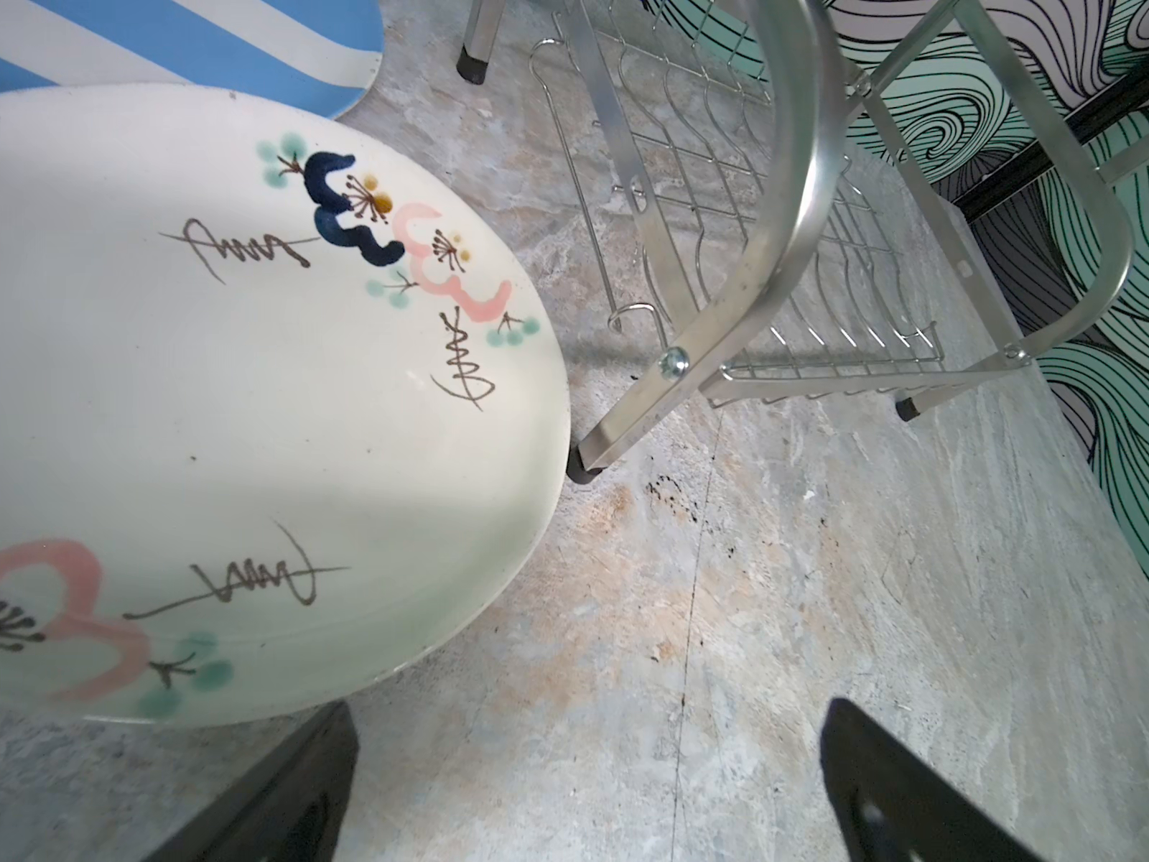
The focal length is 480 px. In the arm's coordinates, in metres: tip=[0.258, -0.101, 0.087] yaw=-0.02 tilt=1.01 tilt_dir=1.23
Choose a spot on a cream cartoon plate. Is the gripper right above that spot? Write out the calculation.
Cream cartoon plate: at (241, 399)
Going straight down, the gripper lands at: (469, 717)
Offset right in the picture ≈ -0.085 m
Offset up in the picture ≈ 0.086 m
Picture right, in the arm's axes = (cos(yaw), sin(yaw)) = (cos(-0.02), sin(-0.02)) = (1.000, -0.020)
Picture up, in the arm's axes = (-sin(yaw), cos(yaw)) = (0.020, 1.000)
Move = offset right · picture right + offset up · picture up = -0.085 · (1.000, -0.020) + 0.086 · (0.020, 1.000) = (-0.083, 0.088) m
Goal = tip + move = (0.258, -0.101) + (-0.083, 0.088) = (0.175, -0.013) m
Distance to move = √((-0.083)² + 0.088²) = 0.121 m
Lined up (within 0.02 m)? 0.121 ≥ 0.02, so no
